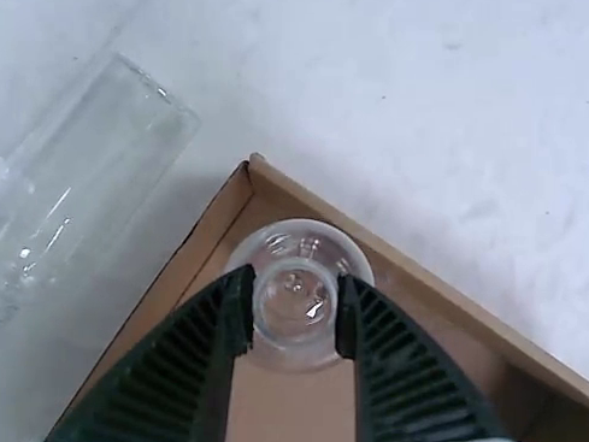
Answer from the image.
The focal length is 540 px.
<question>What's the camera depth reading for the spot at pixel (535, 320), in inches? Tell me briefly.</question>
<answer>Roughly 8.9 in from the viewpoint.</answer>
<question>What depth would a depth sensor at the camera report for the spot at pixel (122, 296), in inches? Tell me briefly.</question>
<answer>9.0 in.</answer>
<question>the depth at the spot at pixel (294, 41), in inches? Answer in a sentence.</question>
<answer>The spot at pixel (294, 41) sits about 9.5 in away.</answer>
<question>camera to the spot at pixel (257, 394) distance pls
In inches, please. Tell me briefly.</question>
<answer>Approximately 8.9 in.</answer>
